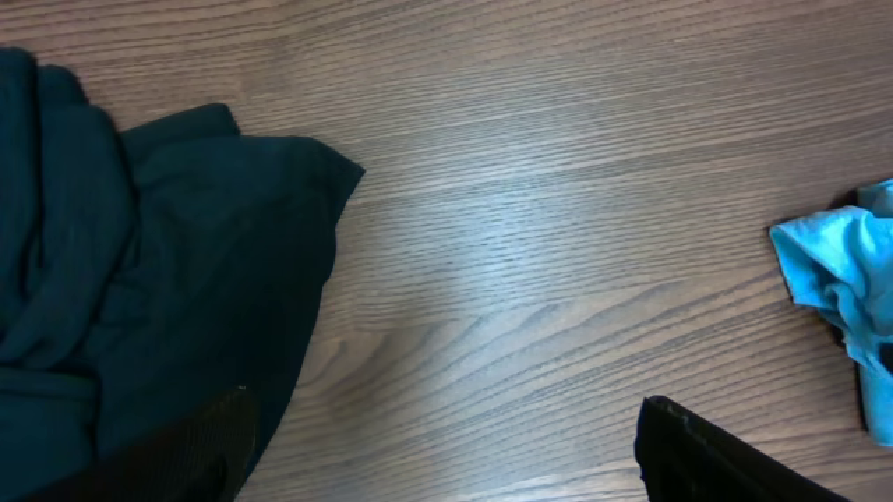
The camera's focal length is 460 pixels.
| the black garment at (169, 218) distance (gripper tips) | 26.4 centimetres. |
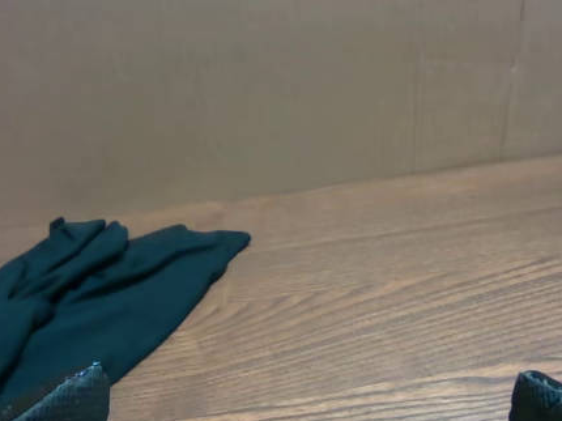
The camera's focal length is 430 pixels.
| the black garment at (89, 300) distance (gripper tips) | 37.5 centimetres. |
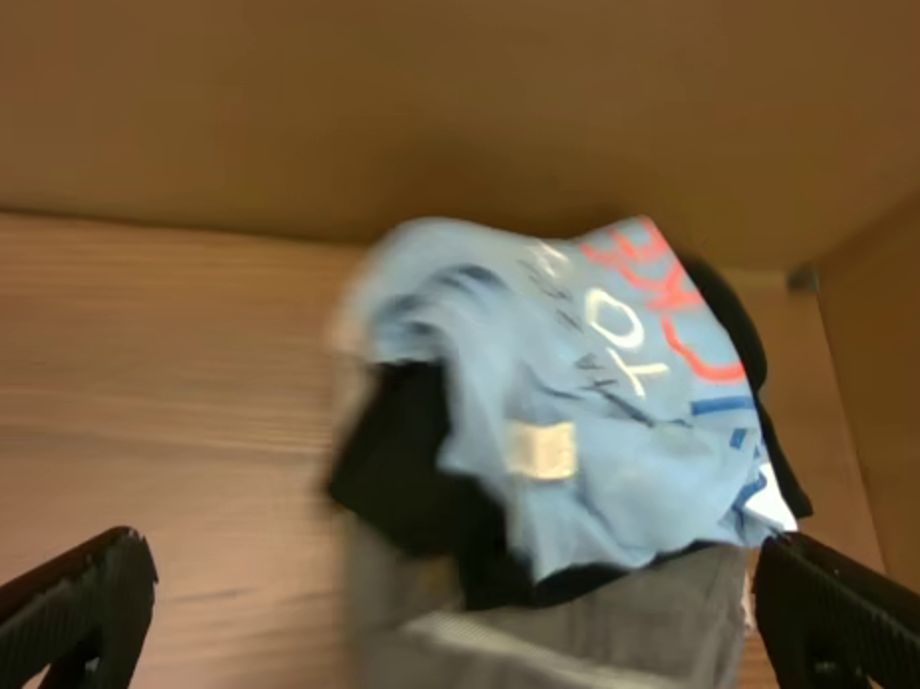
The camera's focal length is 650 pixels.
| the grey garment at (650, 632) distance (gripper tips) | 33.3 centimetres. |
